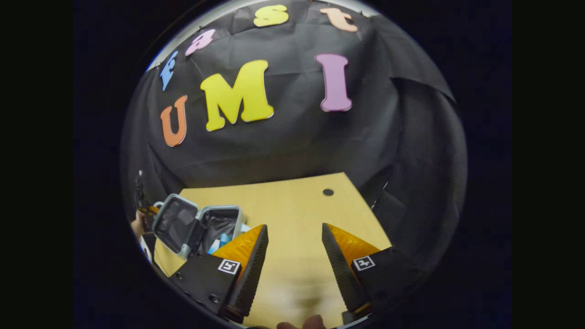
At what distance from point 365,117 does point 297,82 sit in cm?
35.2

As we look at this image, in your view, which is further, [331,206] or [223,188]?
[223,188]

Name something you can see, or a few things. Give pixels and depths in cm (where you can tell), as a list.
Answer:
- table [292, 200]: 58.1 cm
- blue product [223, 241]
- open suitcase [183, 223]

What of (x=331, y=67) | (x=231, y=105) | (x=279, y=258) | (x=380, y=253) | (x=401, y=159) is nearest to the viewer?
(x=380, y=253)

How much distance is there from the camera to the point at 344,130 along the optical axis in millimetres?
601

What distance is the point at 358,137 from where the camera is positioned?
0.62 meters

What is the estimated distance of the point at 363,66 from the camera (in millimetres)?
451

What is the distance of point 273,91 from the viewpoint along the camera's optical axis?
51.6 cm

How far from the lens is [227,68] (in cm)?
46.2

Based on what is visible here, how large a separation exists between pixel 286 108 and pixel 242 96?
0.666 feet

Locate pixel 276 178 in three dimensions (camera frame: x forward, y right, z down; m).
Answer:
(0.731, -0.086, 0.065)

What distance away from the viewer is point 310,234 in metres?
0.42

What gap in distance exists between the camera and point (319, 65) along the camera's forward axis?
449 mm

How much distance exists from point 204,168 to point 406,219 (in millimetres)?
1272

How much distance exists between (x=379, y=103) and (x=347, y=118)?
208 mm

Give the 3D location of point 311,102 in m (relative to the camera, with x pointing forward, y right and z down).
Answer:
(0.529, 0.071, -0.297)

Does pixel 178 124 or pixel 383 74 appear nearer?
pixel 383 74

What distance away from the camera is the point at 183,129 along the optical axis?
57.2 centimetres
